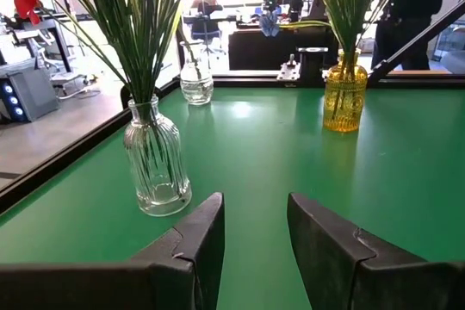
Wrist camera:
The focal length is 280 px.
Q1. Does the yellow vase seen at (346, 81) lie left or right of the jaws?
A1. Right.

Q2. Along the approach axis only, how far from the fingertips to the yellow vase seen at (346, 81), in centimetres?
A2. Roughly 35.6 centimetres.

